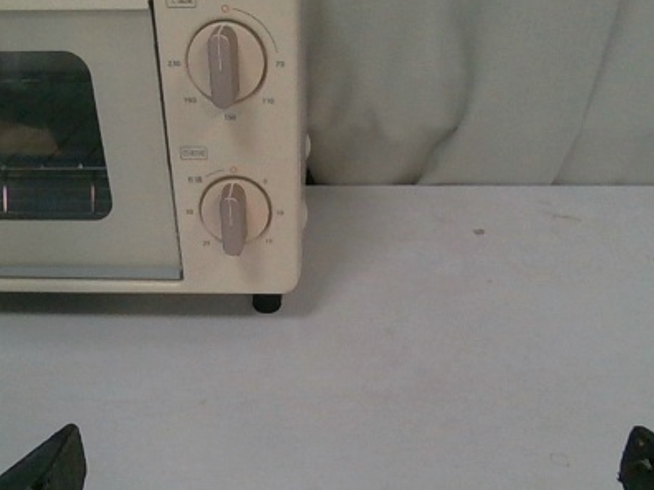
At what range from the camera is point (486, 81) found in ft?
1.673

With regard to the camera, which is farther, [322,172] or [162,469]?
[322,172]

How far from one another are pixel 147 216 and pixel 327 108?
0.736ft

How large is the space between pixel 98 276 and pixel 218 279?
0.067 m

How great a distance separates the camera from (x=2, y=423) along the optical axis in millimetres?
303

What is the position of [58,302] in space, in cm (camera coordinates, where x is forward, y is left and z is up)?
(39.5, 16.6, -3.6)

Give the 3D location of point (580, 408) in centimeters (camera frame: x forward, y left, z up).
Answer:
(32.9, -12.6, -8.2)

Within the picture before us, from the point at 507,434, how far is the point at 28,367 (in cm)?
24.9

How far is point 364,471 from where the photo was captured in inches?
11.29

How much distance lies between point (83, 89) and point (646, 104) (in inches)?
16.57

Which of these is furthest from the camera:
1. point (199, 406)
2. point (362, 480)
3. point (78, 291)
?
point (78, 291)

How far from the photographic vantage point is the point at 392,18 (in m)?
0.490

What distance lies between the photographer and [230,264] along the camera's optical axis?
0.350 m

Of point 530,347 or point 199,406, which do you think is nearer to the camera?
point 199,406

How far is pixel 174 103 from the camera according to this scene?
308 mm

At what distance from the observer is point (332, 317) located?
1.283 feet

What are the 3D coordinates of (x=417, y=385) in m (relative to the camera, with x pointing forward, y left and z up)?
(0.339, -0.046, -0.073)

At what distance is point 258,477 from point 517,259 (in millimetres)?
254

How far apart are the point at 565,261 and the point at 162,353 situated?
276 mm

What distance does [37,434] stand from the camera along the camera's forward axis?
0.298m

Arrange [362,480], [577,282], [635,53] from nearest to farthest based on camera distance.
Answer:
[362,480] → [577,282] → [635,53]

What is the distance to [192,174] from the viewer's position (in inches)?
12.80

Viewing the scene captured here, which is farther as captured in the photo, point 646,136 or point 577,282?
point 646,136
